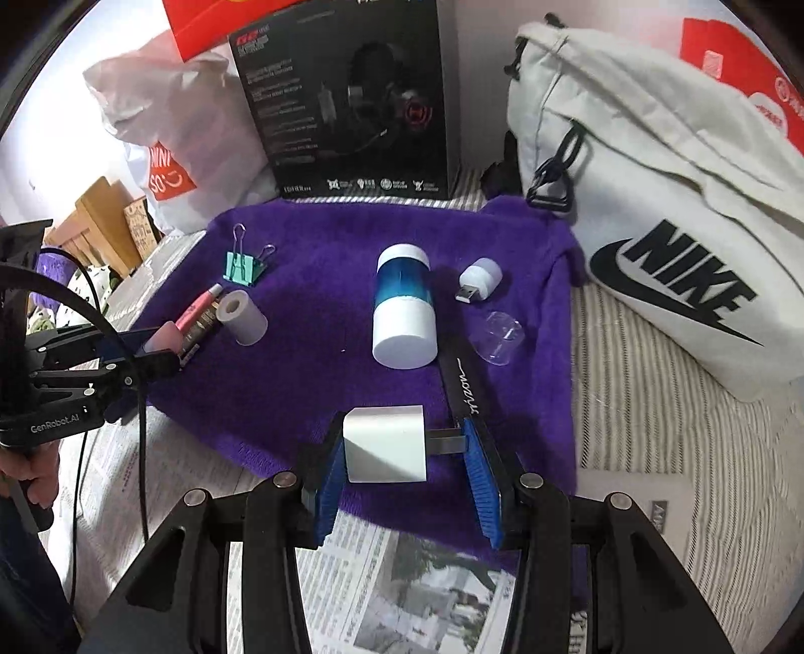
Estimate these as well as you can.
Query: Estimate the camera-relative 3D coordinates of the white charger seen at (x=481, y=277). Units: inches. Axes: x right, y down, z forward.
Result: [1.9, -1.6, 7.6]
